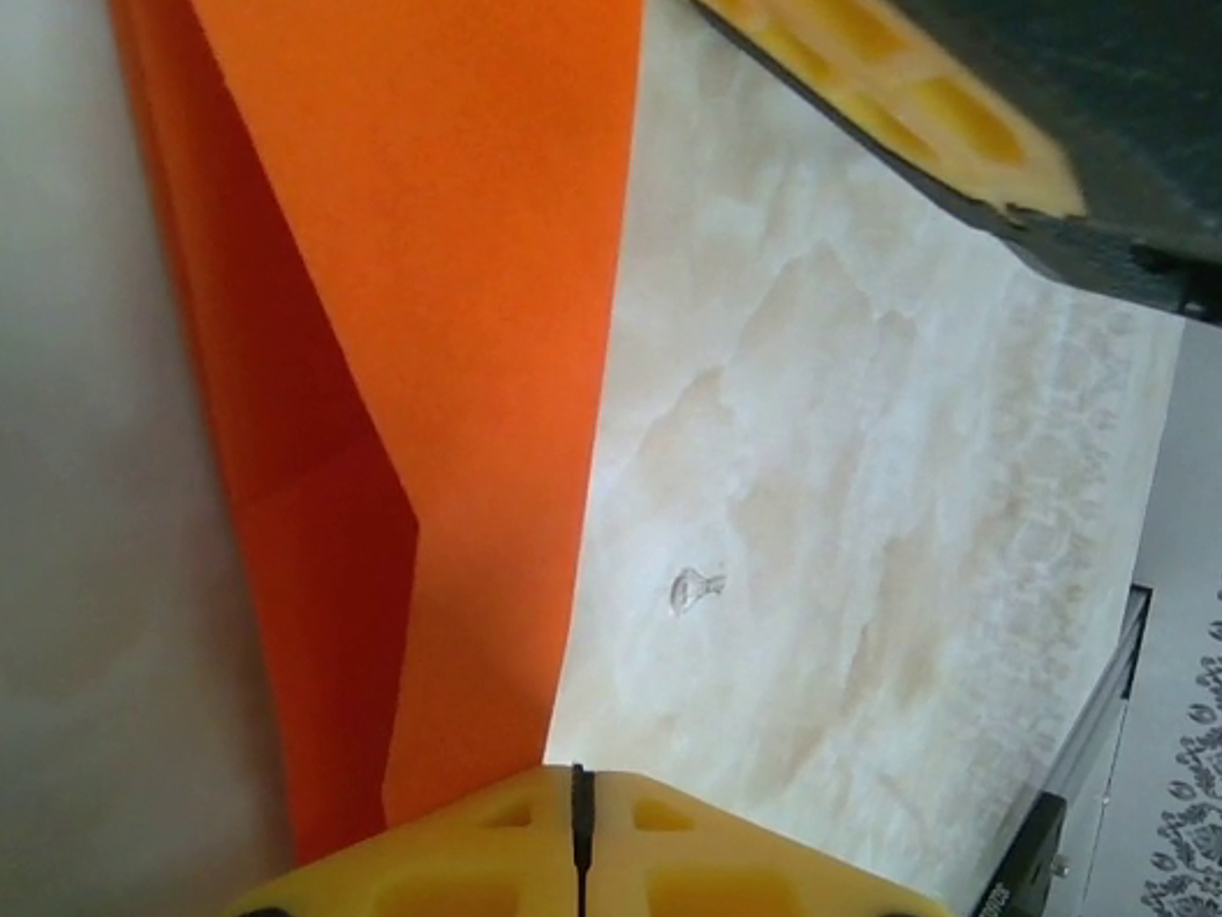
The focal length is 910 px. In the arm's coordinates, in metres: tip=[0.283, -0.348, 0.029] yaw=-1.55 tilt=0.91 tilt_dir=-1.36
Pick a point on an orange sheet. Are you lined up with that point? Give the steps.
Orange sheet: at (385, 112)
Spot straight below the gripper: (487, 767)
Offset right in the image ≈ -0.012 m
Offset up in the image ≈ 0.067 m
Image right, in the arm's axes = (cos(yaw), sin(yaw)) = (cos(-1.55), sin(-1.55)) = (0.021, -1.000)
Image up, in the arm's axes = (-sin(yaw), cos(yaw)) = (1.000, 0.021)
Move = offset right * image right + offset up * image up = -0.012 * (0.021, -1.000) + 0.067 * (1.000, 0.021) = (0.067, 0.013) m
New position = tip + move = (0.283, -0.348) + (0.067, 0.013) = (0.350, -0.335) m
Length of the move = sqrt(0.067^2 + 0.013^2) = 0.068 m
Lined up (within 0.02 m)? 0.068 >= 0.02, so no
